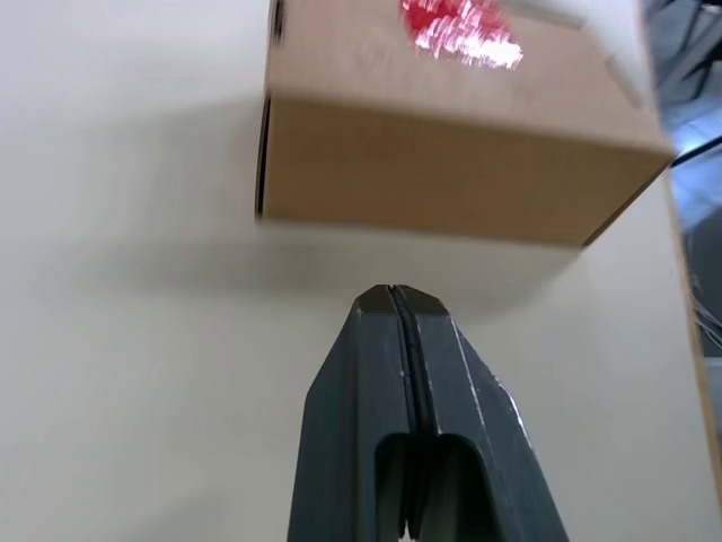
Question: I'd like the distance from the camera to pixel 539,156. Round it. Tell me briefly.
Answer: The depth is 16 centimetres.

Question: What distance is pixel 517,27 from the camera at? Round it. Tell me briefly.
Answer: It's roughly 19 centimetres from the lens.

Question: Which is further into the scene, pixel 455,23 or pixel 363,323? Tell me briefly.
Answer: pixel 455,23

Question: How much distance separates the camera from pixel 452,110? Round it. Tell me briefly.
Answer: Around 15 centimetres.

